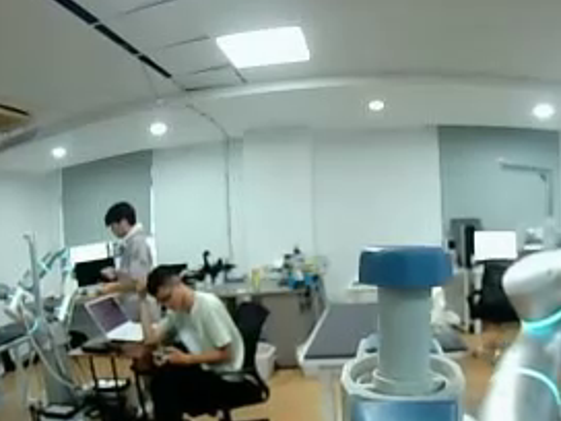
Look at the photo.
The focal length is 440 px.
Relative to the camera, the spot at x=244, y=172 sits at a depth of 5.37m.
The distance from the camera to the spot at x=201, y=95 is 3.95m.
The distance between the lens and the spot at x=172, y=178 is 5.76m.
